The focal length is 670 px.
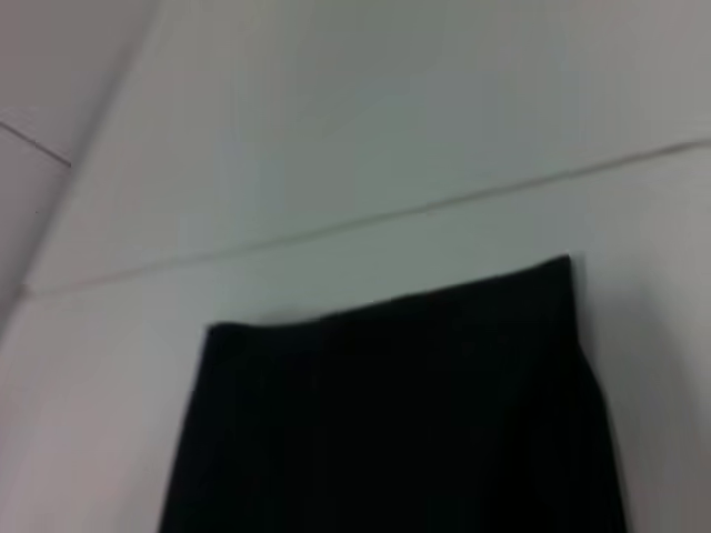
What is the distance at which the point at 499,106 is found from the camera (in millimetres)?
420

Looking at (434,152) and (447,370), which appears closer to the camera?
(447,370)

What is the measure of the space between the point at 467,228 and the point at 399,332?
0.07 metres

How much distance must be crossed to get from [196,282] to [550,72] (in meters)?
0.31

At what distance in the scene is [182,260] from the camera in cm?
57.6

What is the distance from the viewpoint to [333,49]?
1.914 feet

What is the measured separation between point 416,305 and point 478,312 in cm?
4.1

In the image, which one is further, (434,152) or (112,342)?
(112,342)

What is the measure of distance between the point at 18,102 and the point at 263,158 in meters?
0.41

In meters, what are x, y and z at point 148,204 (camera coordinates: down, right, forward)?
(-0.063, -0.212, 0.670)

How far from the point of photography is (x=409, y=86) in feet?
1.61

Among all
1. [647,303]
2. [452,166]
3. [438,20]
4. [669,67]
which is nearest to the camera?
[647,303]

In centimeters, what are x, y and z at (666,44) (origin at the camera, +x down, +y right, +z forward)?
(-11.9, 16.2, 36.2)

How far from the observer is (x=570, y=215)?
34.8 cm

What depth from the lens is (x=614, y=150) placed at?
1.152ft

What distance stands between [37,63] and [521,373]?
0.75m

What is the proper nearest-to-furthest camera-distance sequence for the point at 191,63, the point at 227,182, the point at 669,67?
the point at 669,67
the point at 227,182
the point at 191,63

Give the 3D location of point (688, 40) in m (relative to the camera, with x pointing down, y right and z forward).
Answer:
(-0.119, 0.170, 0.355)

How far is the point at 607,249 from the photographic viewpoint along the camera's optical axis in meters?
0.33

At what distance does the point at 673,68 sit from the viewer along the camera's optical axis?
0.35 meters

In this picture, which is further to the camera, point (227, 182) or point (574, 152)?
point (227, 182)

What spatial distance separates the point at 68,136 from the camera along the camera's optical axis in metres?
0.85

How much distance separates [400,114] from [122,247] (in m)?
0.33
